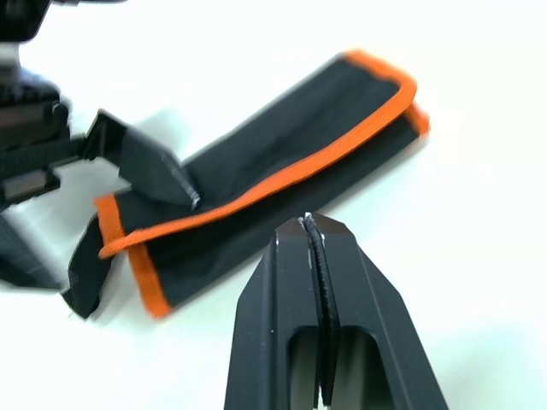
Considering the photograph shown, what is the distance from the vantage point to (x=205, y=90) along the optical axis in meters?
0.23

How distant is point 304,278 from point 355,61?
17.5cm

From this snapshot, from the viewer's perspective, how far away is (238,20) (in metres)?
0.26

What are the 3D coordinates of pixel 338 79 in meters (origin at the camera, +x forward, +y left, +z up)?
(0.198, -0.040, 0.073)

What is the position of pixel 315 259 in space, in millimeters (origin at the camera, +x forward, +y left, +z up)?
(73, -9, -13)

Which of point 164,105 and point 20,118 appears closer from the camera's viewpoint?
point 20,118

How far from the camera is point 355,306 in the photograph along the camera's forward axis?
0.06 metres

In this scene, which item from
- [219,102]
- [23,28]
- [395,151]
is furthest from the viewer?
[219,102]

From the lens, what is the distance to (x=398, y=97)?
174mm

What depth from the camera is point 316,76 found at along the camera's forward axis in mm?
206

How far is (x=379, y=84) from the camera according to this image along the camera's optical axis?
187 millimetres

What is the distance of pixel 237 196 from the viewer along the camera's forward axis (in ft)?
0.56

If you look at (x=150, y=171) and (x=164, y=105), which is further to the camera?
(x=164, y=105)

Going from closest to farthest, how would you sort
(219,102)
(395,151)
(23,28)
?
1. (23,28)
2. (395,151)
3. (219,102)

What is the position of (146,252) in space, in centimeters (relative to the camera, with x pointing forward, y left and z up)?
(17.2, 6.5, -2.6)

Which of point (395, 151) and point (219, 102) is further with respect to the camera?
point (219, 102)

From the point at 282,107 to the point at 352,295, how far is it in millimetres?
156

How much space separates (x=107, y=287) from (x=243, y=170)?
0.09 m

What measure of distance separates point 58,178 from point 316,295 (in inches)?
6.54

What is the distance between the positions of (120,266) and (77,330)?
3.5 centimetres

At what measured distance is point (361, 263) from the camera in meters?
0.07

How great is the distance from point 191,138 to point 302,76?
0.08 meters

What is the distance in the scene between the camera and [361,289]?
0.06 m
